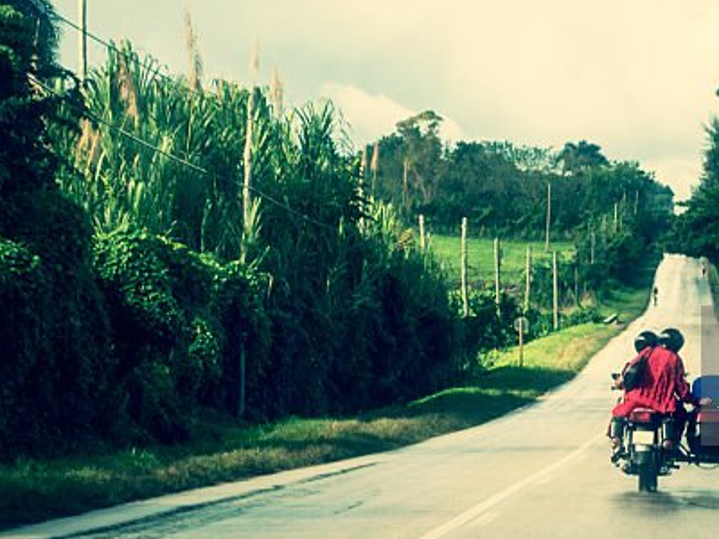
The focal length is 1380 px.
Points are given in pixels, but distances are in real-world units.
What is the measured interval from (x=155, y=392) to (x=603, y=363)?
52.6 meters

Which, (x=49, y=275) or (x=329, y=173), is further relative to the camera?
(x=329, y=173)

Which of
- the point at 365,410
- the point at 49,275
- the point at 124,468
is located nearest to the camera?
the point at 124,468

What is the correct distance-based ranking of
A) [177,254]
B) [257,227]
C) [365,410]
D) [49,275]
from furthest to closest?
[365,410] > [257,227] > [177,254] > [49,275]

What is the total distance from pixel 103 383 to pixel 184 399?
4.68m

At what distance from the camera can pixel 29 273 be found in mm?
22990

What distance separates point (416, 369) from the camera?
52278 millimetres

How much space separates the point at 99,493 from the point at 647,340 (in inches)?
269

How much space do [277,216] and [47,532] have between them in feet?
84.8

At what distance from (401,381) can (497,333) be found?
12525 millimetres

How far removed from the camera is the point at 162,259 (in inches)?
1185

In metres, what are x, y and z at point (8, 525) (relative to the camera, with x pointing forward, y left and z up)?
(14.25, 3.41, -2.49)

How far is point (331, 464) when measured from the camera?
23913 millimetres

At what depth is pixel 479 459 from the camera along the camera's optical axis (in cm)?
2385

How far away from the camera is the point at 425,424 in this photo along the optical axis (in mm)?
35788

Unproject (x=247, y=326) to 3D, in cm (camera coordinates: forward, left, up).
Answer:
(3464, 271, -136)

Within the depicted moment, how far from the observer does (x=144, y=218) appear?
34.0 metres

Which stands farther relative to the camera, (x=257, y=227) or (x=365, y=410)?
(x=365, y=410)

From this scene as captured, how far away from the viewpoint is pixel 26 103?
82.6 feet

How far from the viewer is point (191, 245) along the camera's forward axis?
36.5 meters

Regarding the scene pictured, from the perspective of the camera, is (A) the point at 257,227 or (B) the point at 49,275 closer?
(B) the point at 49,275

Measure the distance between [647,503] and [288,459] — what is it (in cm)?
874

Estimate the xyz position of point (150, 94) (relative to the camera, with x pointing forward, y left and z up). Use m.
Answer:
(35.32, 5.22, 4.44)
